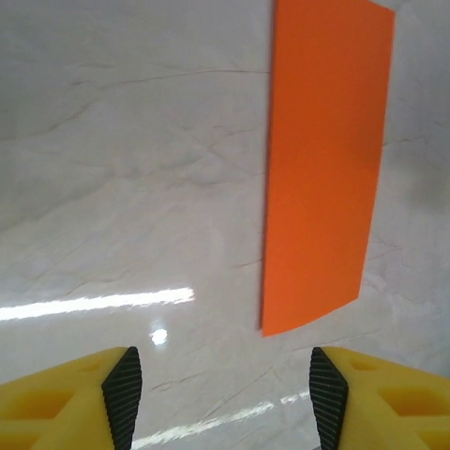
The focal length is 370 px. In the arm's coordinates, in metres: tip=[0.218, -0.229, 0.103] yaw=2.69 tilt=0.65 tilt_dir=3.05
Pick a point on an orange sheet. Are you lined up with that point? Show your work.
Orange sheet: pixel (332, 52)
Spot straight below the gripper: (109, 269)
Gap right in the image ~ 0.130 m
Gap up in the image ~ 0.101 m
Image right, in the arm's axes = (cos(yaw), sin(yaw)) = (cos(2.69), sin(2.69)) = (-0.900, 0.436)
Image up, in the arm's axes = (-sin(yaw), cos(yaw)) = (-0.436, -0.900)
Move = gap right * image right + gap up * image up = 0.130 * (-0.900, 0.436) + 0.101 * (-0.436, -0.900) = (-0.161, -0.034) m
Goal = tip + move = (0.218, -0.229) + (-0.161, -0.034) = (0.057, -0.263) m
Distance to move = sqrt((-0.161)**2 + (-0.034)**2) = 0.165 m
Lined up (within 0.02 m)? 0.165 >= 0.02, so no
